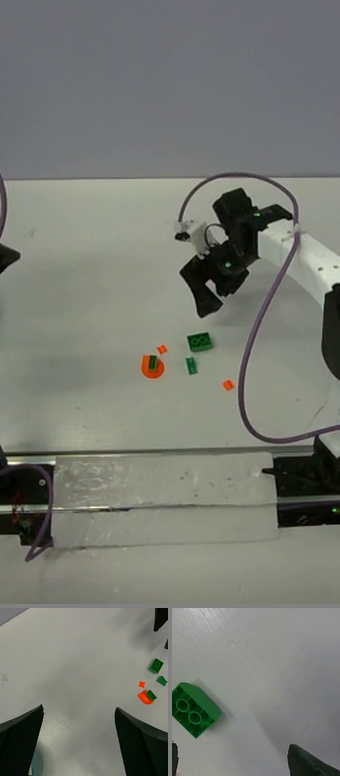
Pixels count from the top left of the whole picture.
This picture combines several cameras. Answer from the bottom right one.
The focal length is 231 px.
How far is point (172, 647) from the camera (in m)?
0.214
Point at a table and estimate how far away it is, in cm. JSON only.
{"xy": [232, 751], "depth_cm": 24.9}
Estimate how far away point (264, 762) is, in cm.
24.6
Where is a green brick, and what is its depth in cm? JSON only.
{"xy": [191, 710], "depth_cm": 21.7}
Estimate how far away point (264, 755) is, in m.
0.242
